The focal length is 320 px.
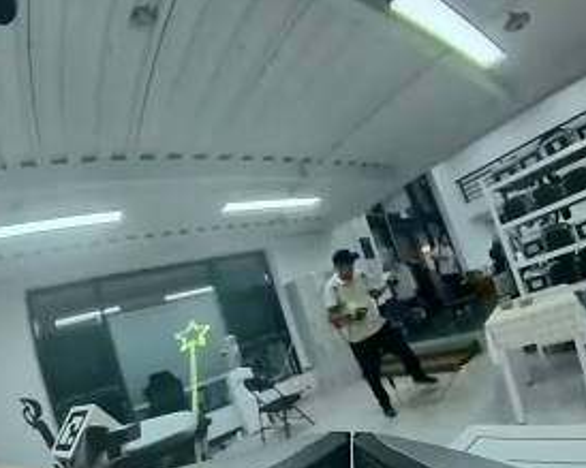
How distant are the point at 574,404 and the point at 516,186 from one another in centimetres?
227.6

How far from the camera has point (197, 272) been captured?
15.745 ft

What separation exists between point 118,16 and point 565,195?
3.594 meters

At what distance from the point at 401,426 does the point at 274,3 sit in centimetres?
324.3

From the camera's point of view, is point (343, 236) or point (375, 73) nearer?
point (375, 73)

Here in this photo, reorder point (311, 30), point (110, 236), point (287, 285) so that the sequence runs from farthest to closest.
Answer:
1. point (287, 285)
2. point (110, 236)
3. point (311, 30)

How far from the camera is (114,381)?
3.693 metres

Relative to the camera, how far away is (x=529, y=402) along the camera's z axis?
175.1 cm

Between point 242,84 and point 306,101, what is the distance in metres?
0.596

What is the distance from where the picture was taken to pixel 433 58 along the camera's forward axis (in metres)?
2.380

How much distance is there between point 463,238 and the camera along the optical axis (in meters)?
5.349

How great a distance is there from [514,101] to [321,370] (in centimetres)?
441.7

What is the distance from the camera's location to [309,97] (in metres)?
2.604

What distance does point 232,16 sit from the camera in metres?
1.721

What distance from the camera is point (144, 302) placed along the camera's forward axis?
4.301 meters

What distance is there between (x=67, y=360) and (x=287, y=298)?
316.3 centimetres

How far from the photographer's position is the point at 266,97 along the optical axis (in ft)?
8.113

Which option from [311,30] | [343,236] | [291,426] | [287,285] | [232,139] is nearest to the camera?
[311,30]

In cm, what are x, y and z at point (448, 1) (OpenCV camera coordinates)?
(95.6, -161.2, 179.4)

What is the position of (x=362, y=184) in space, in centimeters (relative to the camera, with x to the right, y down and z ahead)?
(92.5, -68.1, 431.8)

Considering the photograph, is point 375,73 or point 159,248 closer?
point 375,73

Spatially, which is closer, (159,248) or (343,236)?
(159,248)

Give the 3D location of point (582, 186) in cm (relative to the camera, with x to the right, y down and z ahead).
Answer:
(255.8, -50.5, 219.5)
